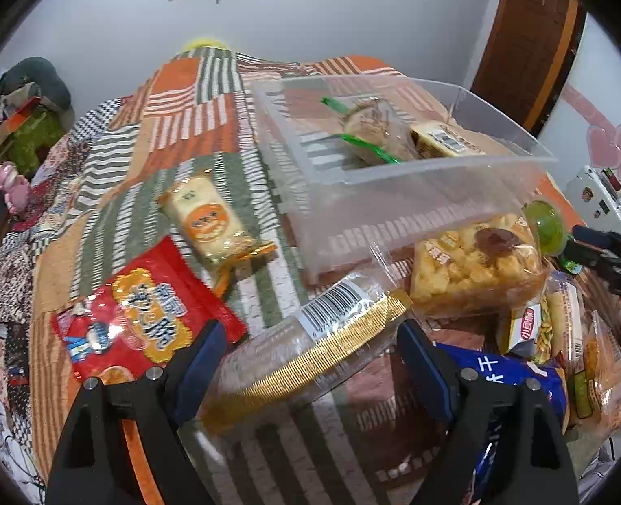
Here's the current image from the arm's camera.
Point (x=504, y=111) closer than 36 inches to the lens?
No.
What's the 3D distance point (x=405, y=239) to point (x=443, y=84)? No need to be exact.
9 inches.
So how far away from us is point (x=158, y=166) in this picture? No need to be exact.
9 inches.
